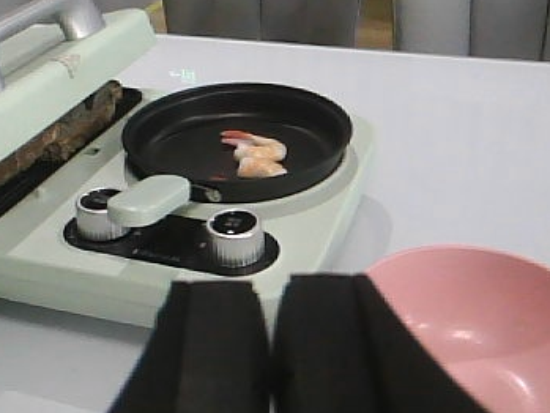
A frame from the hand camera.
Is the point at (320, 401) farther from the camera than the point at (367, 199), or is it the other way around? point at (367, 199)
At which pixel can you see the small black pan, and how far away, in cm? (237, 137), 57.2 cm
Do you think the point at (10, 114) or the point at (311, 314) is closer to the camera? point at (311, 314)
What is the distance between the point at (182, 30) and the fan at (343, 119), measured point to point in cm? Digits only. Can't see any fan
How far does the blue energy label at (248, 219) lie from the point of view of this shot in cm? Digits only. No blue energy label in view
